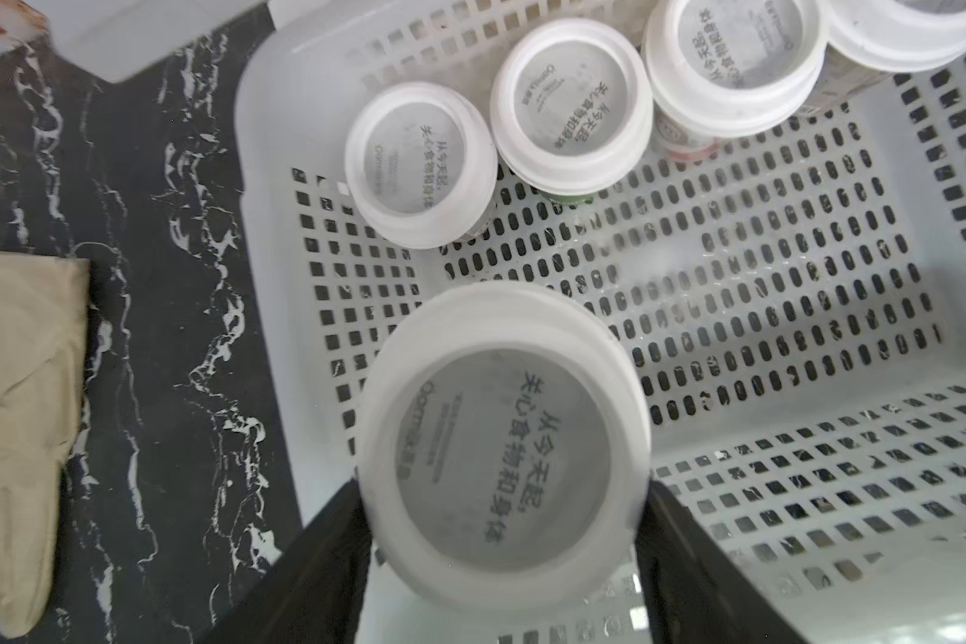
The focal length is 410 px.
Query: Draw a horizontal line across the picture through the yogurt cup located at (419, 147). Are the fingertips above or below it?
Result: Below
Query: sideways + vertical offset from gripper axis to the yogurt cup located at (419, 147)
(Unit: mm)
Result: Left 40 millimetres, up 52 millimetres
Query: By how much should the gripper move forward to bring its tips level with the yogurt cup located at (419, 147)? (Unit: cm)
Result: 13.0 centimetres
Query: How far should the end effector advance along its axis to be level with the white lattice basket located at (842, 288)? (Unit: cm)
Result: 13.3 centimetres
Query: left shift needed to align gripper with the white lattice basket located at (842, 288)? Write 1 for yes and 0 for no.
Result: 0
